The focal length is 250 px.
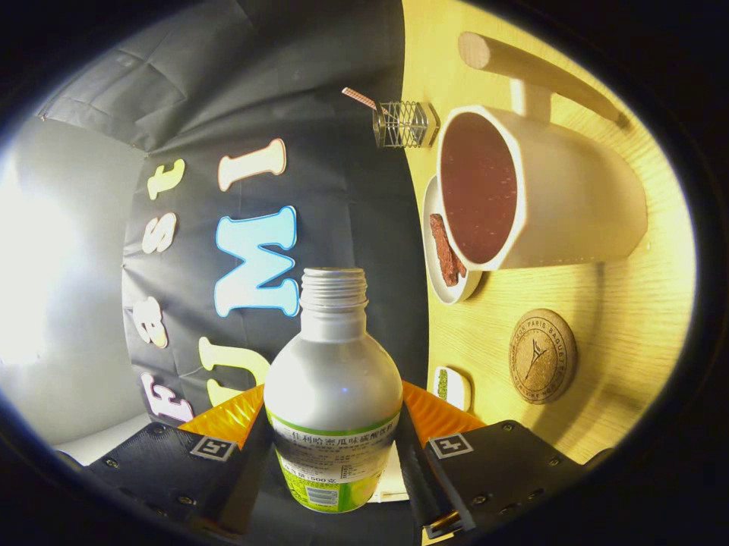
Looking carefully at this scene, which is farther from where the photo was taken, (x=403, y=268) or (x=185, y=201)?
(x=185, y=201)

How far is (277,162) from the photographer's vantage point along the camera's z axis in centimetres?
68.7

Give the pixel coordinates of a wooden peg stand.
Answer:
[528,73]

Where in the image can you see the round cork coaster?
[541,356]

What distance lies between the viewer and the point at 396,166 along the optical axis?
636 millimetres

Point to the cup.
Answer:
(543, 199)

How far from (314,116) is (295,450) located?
949 mm

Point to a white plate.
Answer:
[450, 296]

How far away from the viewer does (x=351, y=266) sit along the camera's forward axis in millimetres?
620

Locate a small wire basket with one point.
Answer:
(405, 124)

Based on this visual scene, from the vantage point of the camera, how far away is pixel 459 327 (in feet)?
0.983

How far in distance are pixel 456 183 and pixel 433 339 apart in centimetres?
34.8

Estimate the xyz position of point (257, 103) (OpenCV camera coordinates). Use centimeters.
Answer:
(-38.0, -76.6, 67.5)

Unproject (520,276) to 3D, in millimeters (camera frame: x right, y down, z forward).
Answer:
(130, 2, 178)

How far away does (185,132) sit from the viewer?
74.3cm

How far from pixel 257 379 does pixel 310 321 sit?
687mm

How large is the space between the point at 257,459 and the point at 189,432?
1.27 inches

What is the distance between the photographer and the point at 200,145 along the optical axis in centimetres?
76.0

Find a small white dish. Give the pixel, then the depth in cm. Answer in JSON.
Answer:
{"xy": [452, 389], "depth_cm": 26.9}

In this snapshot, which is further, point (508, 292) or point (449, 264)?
point (449, 264)

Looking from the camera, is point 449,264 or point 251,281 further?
point 251,281

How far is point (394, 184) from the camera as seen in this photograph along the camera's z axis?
63.0 cm

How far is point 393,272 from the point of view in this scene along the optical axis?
0.608 m
